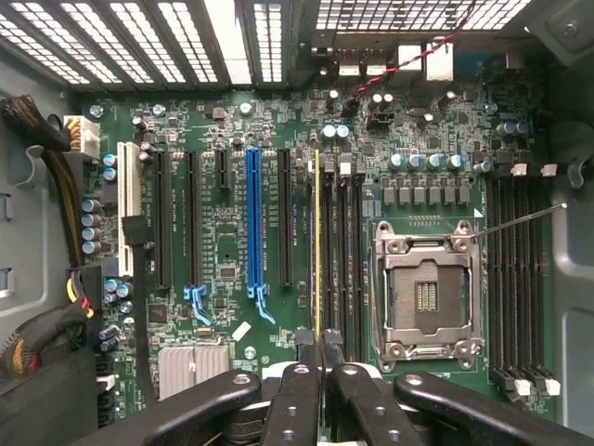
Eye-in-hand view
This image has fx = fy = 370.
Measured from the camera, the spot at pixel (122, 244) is 9 inches away.
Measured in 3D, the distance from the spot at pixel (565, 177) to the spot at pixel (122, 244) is 12 inches.
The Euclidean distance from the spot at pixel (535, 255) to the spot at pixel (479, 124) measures 4 inches.
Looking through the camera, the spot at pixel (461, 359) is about 10 inches away.
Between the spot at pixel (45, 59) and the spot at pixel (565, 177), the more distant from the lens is the spot at pixel (565, 177).
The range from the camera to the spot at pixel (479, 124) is 10 inches.
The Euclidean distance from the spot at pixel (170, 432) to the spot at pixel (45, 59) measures 8 inches.
